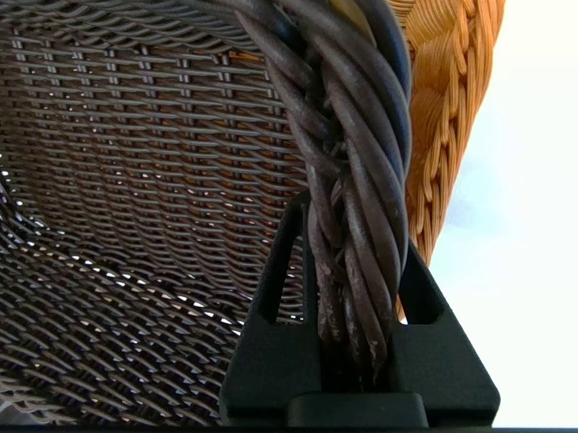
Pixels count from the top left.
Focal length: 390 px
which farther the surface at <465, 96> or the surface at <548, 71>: surface at <548, 71>
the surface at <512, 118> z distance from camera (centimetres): 24
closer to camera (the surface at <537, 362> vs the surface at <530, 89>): surface at <530, 89>
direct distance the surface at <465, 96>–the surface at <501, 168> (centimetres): 10
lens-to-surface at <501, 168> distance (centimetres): 25
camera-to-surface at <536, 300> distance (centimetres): 27
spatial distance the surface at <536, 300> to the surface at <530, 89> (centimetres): 14
